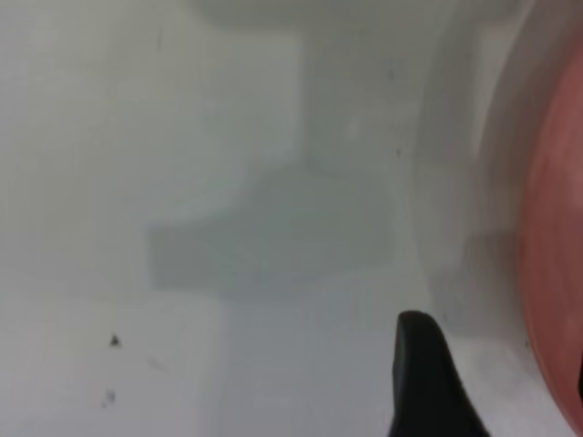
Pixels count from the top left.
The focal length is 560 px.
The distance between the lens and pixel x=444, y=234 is 0.174 m.
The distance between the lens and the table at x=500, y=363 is 0.186 m.
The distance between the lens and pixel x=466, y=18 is 0.156 m.
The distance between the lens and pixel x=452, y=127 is 0.164 m.
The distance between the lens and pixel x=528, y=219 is 0.168 m.
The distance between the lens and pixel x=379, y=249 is 0.176 m.
